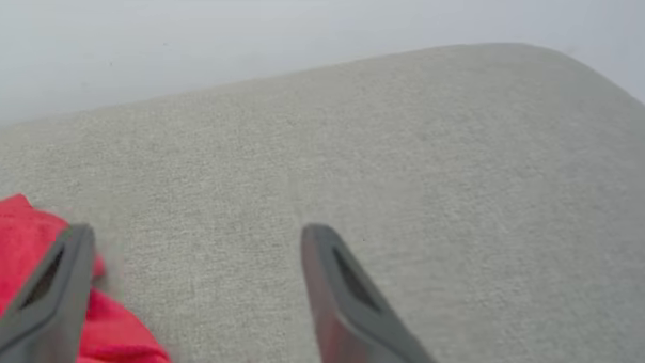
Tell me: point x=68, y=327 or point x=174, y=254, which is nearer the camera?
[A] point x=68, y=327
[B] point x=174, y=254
A
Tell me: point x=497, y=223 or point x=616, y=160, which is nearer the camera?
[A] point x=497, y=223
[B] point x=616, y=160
A
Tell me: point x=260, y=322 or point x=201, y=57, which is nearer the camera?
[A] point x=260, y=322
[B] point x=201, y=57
A
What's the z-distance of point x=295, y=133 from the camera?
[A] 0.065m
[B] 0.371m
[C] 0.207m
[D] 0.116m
B
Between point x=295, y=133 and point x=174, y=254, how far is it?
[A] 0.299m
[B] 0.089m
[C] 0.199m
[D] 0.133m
D
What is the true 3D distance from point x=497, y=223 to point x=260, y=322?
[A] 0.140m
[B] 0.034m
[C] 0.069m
A
